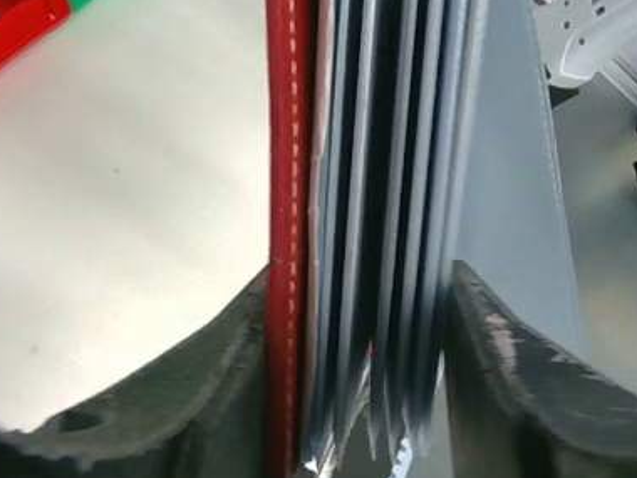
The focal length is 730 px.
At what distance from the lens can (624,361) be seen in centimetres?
72.3

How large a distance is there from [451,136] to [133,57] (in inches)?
18.82

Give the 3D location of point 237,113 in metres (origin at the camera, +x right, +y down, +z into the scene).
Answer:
(-0.064, -0.102, 0.585)

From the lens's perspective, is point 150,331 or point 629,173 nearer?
point 150,331

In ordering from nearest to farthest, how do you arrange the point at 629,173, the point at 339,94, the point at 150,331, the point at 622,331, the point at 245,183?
the point at 339,94 < the point at 150,331 < the point at 245,183 < the point at 622,331 < the point at 629,173

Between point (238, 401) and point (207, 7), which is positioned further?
point (207, 7)

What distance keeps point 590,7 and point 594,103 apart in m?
0.353

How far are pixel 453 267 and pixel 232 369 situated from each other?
53mm

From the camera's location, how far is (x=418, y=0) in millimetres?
112

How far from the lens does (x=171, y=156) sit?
1.787ft

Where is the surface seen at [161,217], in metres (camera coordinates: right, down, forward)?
(-0.110, -0.017, 0.526)

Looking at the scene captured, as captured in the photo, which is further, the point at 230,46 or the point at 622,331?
the point at 622,331

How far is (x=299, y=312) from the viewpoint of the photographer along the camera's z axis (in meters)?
0.119

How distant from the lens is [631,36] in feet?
1.720

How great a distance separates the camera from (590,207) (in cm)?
77.8

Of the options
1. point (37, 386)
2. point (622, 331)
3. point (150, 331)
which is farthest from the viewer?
point (622, 331)

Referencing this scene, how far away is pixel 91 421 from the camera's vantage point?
0.078 metres

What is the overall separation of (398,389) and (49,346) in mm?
379

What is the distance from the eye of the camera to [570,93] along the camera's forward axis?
591mm

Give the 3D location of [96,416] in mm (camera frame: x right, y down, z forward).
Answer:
(-23, 18, 80)

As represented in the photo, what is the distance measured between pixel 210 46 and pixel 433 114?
50.6 centimetres

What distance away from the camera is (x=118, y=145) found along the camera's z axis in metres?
0.526

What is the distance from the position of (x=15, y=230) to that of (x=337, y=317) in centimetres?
40.1
